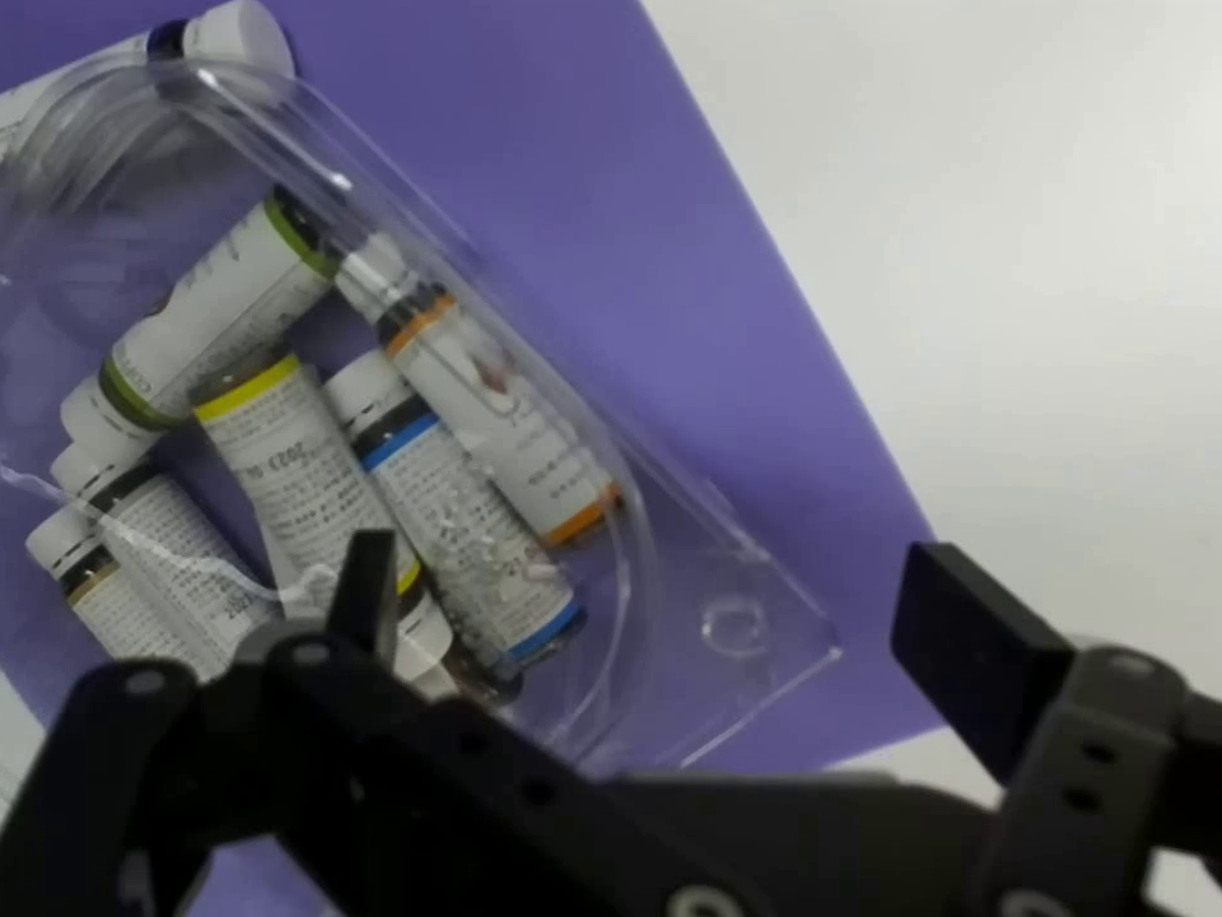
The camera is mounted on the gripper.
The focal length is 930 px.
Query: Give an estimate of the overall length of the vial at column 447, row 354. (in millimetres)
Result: That's around 78 millimetres.
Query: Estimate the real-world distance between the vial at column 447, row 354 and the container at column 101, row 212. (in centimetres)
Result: Approximately 9.5 centimetres.
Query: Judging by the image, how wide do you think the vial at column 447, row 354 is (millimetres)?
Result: Maybe 19 millimetres.
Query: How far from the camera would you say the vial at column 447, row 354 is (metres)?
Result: Close to 0.196 metres.
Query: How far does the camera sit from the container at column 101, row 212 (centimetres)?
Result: 22.3 centimetres.
